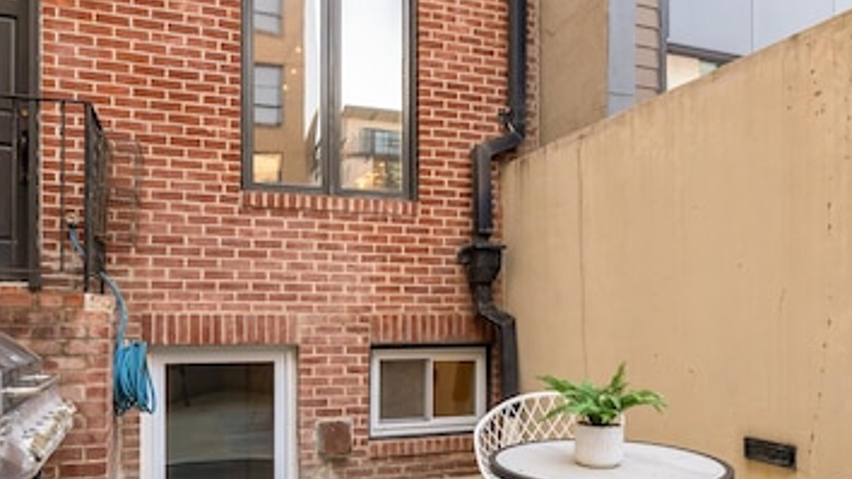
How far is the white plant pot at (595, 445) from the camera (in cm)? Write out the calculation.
Edge pixels: (573, 445), (624, 445)
Physical size: about 15.8 cm
Size in pixels = 624 - 573 = 51 px
Focal length: about 670 px
Depth = focal length * physical size / size in pixels = 670 * 15.8 / 51 = 207.6 cm
